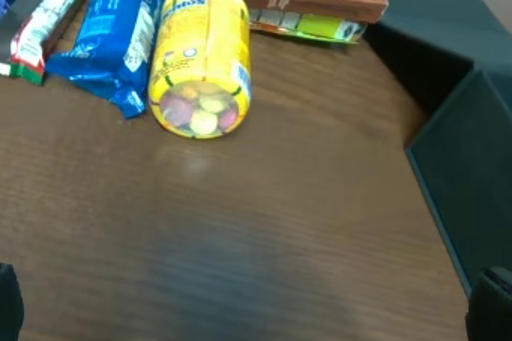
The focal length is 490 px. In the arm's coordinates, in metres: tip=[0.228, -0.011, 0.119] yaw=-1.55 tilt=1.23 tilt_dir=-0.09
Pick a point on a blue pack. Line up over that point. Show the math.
Blue pack: pixel (105, 65)
Where the gripper would land: below the picture
Gap right in the picture: about -0.047 m
Gap up in the picture: about 0.160 m
Picture right, in the arm's axes = (cos(yaw), sin(yaw)) = (cos(-1.55), sin(-1.55)) = (0.021, -1.000)
Picture up, in the arm's axes = (-sin(yaw), cos(yaw)) = (1.000, 0.021)
Move = gap right * picture right + gap up * picture up = -0.047 * (0.021, -1.000) + 0.160 * (1.000, 0.021) = (0.159, 0.050) m
New position = tip + move = (0.228, -0.011) + (0.159, 0.050) = (0.387, 0.039) m
Length of the move = sqrt(0.159^2 + 0.050^2) = 0.167 m
Lined up before moving (within 0.02 m)? 0.167 >= 0.02, so no
